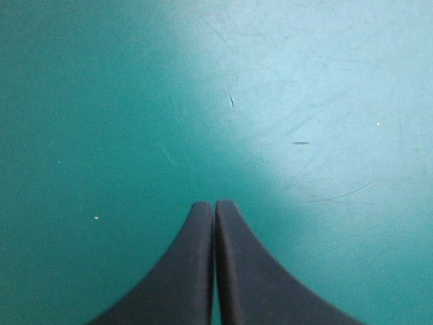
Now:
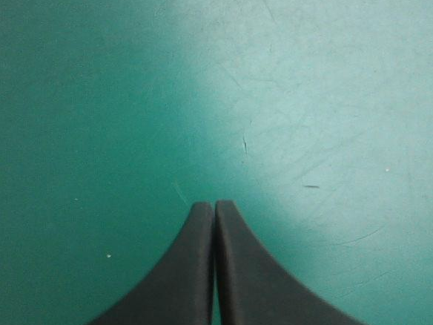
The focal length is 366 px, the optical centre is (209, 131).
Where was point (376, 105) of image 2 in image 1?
[367, 58]
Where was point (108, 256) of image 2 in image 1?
[96, 218]
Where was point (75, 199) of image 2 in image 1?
[57, 163]
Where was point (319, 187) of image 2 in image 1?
[308, 143]
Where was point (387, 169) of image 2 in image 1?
[378, 123]
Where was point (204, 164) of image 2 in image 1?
[190, 124]
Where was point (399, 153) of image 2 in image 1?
[390, 107]
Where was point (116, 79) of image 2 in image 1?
[94, 37]
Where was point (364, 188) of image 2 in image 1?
[354, 142]
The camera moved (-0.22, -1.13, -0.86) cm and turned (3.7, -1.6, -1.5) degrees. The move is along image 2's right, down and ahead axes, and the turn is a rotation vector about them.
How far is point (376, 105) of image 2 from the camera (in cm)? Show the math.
Same point in image 1: (367, 58)
Lens distortion: small
Without the rotation = (367, 58) rotated by (-3.7, 1.6, 1.5) degrees = (379, 86)
Disparity in y = 86 - 105 = -19 px
Pixels from centre = 86 - 131 = -45 px
Depth = (focal length · move down - pixels from centre · move ahead) / disparity = (366 · (-1.13) - (-45) · (-0.86)) / (-19) = (-413.58 - 38.7) / (-19) = -452.28 / (-19) = 23.8 cm
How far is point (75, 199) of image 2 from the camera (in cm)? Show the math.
Same point in image 1: (57, 163)
Lens distortion: small
Without the rotation = (57, 163) rotated by (-3.7, 1.6, 1.5) degrees = (67, 183)
Disparity in y = 183 - 199 = -16 px
Pixels from centre = 183 - 131 = 52 px
Depth = (focal length · move down - pixels from centre · move ahead) / disparity = (366 · (-1.13) - 52 · (-0.86)) / (-16) = (-413.58 - (-44.72)) / (-16) = -368.86 / (-16) = 23.1 cm
